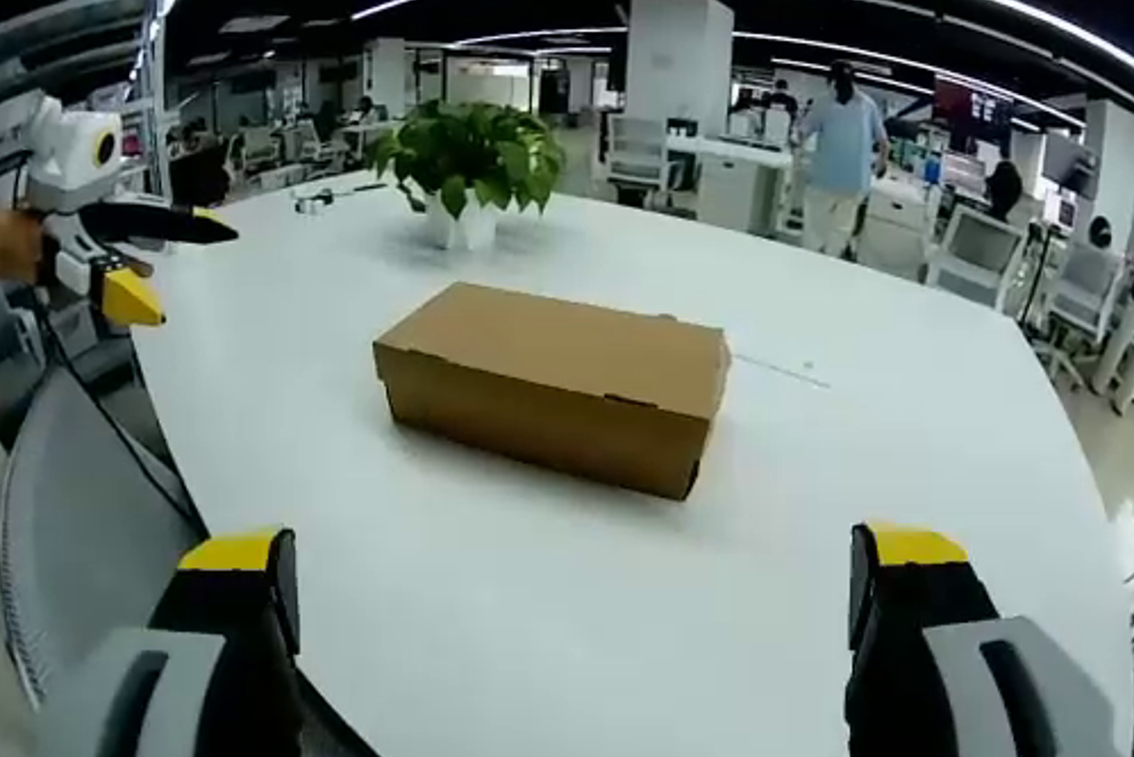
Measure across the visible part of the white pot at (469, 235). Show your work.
True size ≈ 13.6 cm
Edge pixels: (428, 221), (496, 221)
Apparent size = 496 − 428 = 68 px
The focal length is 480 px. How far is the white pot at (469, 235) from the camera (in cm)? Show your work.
Distance = focal length × true size / apparent size = 480 × 13.6 / 68 = 96.0 cm
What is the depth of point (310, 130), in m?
5.183
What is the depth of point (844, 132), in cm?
224.6
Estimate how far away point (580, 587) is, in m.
0.299
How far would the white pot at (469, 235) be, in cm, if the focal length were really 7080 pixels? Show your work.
Distance = focal length × true size / apparent size = 7080 × 13.6 / 68 = 1416.0 cm
